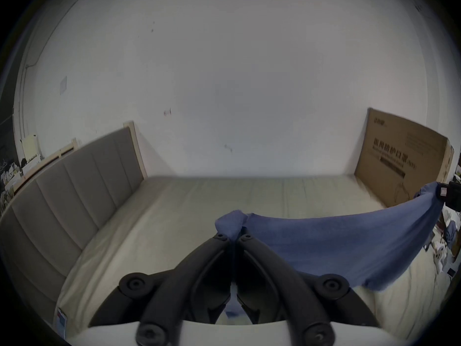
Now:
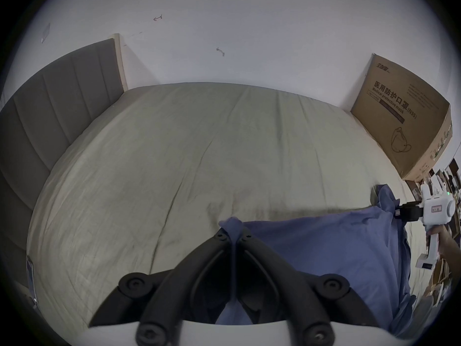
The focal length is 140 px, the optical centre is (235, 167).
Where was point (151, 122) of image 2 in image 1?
[175, 232]
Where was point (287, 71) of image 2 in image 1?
[289, 157]
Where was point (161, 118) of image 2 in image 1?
[183, 230]
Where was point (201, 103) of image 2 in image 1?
[214, 211]
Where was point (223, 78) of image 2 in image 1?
[232, 172]
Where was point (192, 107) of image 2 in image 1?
[208, 216]
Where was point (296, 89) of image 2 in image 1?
[299, 171]
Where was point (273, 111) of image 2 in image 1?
[277, 213]
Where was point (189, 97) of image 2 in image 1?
[204, 202]
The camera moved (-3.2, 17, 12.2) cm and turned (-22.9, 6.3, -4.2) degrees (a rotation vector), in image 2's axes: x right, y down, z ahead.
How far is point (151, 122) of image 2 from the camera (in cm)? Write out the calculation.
In image 1: (175, 232)
Lens distortion: too large to triangulate
Depth ≈ 36.0 cm
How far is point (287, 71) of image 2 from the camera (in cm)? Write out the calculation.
In image 1: (289, 157)
Lens distortion: too large to triangulate
Depth ≈ 60.6 cm
